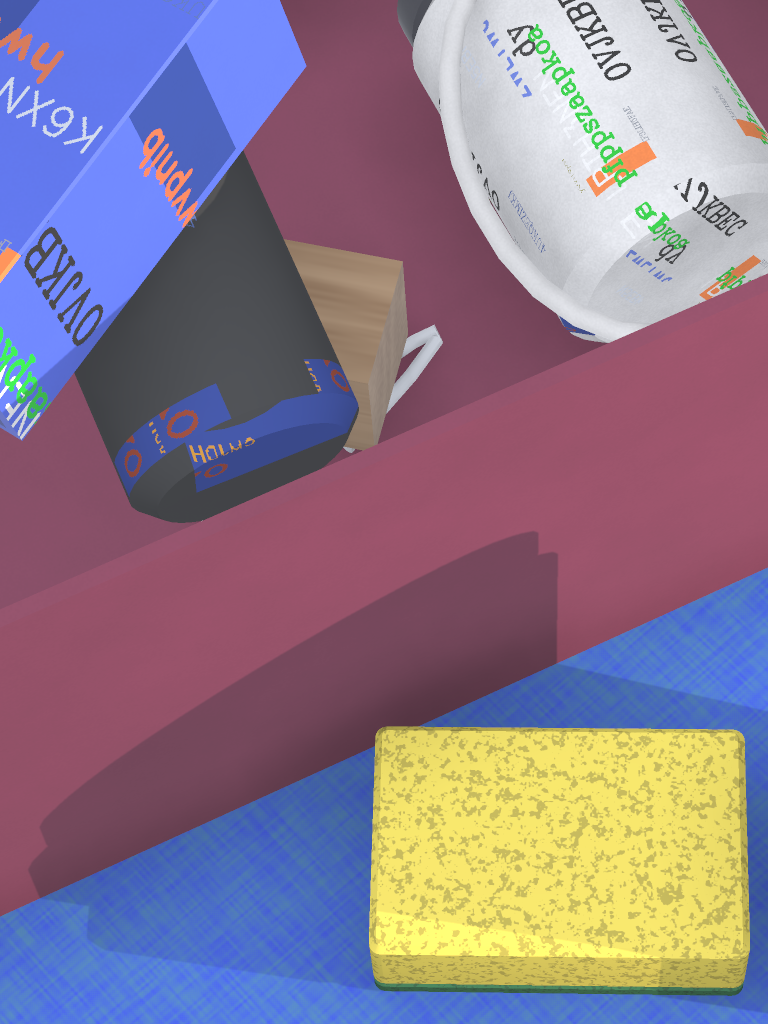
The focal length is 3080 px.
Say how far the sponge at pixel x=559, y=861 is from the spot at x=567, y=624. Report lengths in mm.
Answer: Somewhere around 78 millimetres.
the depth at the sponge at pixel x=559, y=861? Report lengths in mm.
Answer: The depth is 849 millimetres.
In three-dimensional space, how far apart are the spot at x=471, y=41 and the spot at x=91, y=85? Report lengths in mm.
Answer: About 174 millimetres.
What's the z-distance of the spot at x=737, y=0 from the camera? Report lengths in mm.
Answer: Roughly 1016 millimetres.
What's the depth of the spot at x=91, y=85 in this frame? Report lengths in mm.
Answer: 787 millimetres from the camera.
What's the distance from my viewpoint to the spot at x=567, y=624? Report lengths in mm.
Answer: 893 millimetres, roughly.
